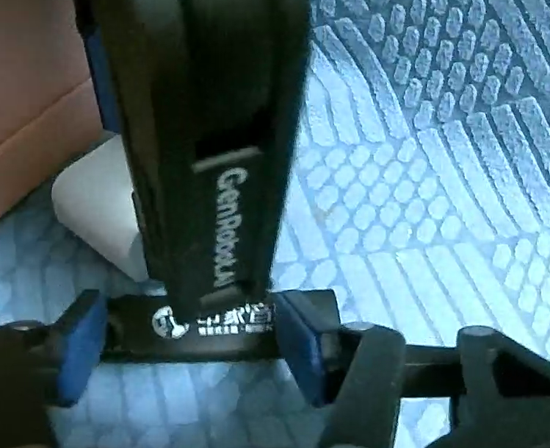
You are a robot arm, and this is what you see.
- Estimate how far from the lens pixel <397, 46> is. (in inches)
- 8.5in.
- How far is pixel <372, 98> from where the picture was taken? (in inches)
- 9.4in.
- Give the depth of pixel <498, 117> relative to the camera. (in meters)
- 0.210m.
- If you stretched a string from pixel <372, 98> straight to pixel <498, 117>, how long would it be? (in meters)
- 0.058m.
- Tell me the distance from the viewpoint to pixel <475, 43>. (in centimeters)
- 19.7cm.
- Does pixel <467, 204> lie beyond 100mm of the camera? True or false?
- True.
